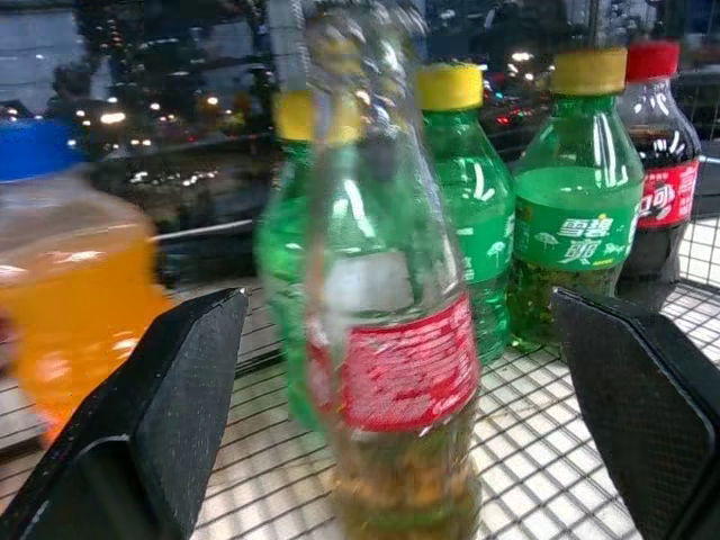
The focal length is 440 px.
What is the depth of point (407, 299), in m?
0.120
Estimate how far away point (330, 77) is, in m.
0.113
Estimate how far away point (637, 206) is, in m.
0.212
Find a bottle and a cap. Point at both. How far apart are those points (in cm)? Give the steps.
Bottle: at (476, 180), depth ≈ 19.8 cm
Cap: at (583, 72), depth ≈ 19.3 cm
Gap across the image ≈ 6.6 cm
Depth gap = 19.8 - 19.3 = 0.5 cm
Straight-line distance = √(gap across the image² + depth gap²) = √(6.6² + 0.5²) = 6.6 cm
